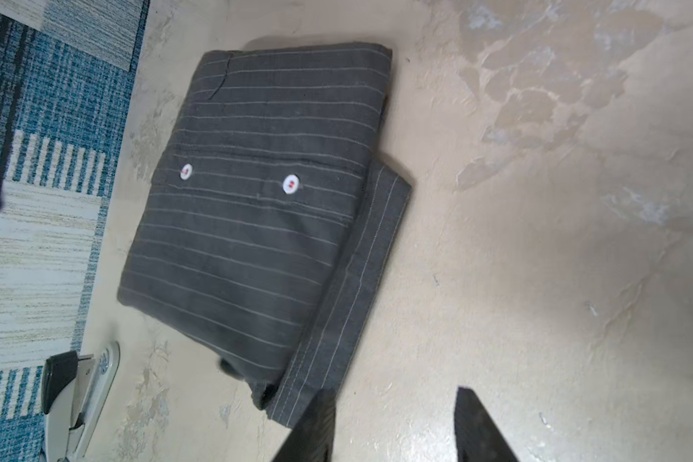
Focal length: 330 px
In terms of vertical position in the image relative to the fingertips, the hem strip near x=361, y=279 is further up.
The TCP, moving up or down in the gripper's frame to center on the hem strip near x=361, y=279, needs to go 3.4 cm down.
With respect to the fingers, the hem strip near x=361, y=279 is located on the left.
